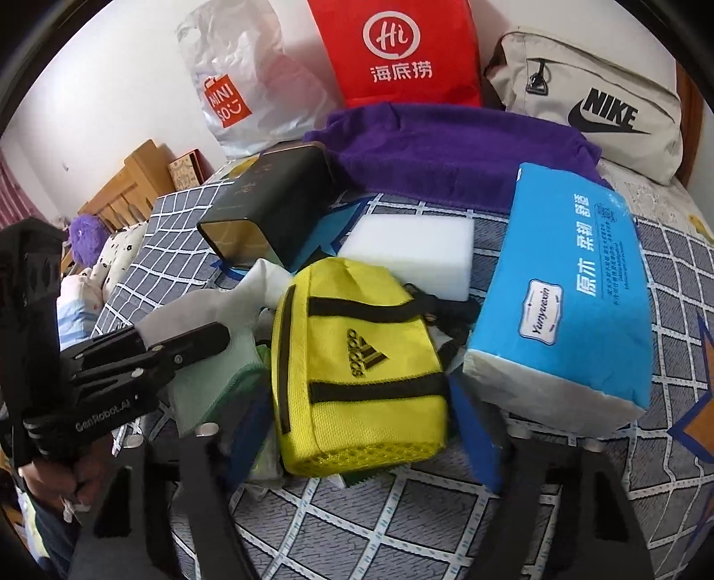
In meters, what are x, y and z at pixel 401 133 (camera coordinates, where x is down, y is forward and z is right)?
(-0.235, 0.325, 0.054)

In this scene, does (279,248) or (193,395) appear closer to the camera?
(193,395)

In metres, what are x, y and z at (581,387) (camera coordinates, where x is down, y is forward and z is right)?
(0.029, 0.071, 0.077)

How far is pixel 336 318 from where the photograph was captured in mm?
121

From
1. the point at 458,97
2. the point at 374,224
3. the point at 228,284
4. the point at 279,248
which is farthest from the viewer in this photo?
the point at 458,97

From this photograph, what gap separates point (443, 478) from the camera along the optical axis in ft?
0.359

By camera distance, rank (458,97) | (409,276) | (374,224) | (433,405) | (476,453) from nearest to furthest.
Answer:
(476,453), (433,405), (409,276), (374,224), (458,97)

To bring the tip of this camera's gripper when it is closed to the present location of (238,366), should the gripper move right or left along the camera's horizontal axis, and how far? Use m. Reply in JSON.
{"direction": "left", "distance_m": 0.065}

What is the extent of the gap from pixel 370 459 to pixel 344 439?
0.016 m

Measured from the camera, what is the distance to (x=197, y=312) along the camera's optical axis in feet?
0.446

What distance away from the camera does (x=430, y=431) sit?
0.093 m

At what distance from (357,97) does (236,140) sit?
236 mm

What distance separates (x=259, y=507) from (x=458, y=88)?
506 mm

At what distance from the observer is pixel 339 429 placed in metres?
0.085

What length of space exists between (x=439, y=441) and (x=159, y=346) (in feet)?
0.459

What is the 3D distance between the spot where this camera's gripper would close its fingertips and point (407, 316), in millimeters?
37

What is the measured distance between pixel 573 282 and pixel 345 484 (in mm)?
142

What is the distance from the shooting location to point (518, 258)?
0.359 ft

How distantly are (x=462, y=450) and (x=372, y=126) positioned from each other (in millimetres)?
418

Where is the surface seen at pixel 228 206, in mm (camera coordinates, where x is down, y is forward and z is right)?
(-78, 192, -108)

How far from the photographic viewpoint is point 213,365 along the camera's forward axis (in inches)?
5.02

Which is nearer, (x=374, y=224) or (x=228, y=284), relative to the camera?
(x=374, y=224)

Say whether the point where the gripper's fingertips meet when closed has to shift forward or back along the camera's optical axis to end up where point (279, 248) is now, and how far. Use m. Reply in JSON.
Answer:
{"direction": "forward", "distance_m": 0.072}

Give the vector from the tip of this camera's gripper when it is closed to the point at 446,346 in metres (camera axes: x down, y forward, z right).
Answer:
(-0.015, 0.005, 0.041)

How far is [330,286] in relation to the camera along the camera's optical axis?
0.132 meters

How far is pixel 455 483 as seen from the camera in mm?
106

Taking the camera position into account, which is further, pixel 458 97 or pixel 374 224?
pixel 458 97
